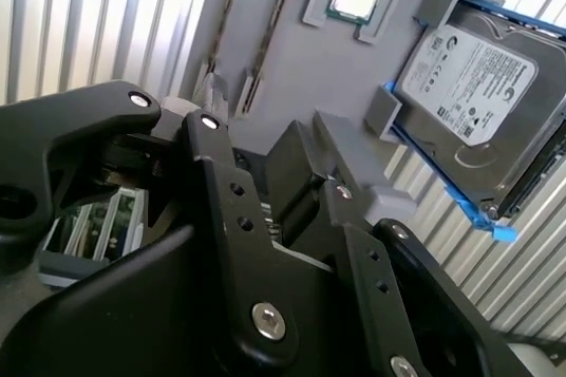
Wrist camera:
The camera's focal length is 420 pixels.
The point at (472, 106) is nine centimetres above the work surface.
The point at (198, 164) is twenty-four centimetres above the work surface.
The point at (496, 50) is eight centimetres above the work surface.
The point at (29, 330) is twenty-nine centimetres above the work surface.
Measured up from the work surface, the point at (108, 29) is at zero centimetres.
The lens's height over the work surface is thirty-two centimetres.
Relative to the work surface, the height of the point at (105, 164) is twenty-four centimetres.
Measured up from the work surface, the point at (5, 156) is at twenty-six centimetres.
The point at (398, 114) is three centimetres above the work surface.
